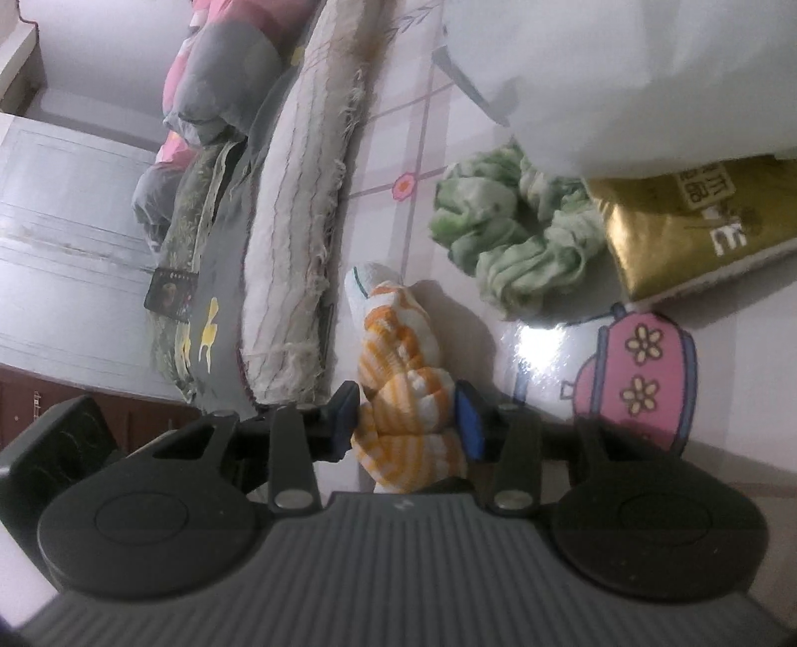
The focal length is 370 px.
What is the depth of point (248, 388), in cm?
24.6
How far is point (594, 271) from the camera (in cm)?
13.7
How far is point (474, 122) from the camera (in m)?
0.20
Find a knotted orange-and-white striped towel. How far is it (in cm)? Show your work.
Location: (404, 378)
Endpoints: (363, 392), (451, 378)
Size in pixels = √((451 − 363)² + (392 − 378)²) = 89 px
Real size ≈ 3.2 cm
Distance from the camera = focal length × real size / size in pixels = 370 × 3.2 / 89 = 13.3 cm
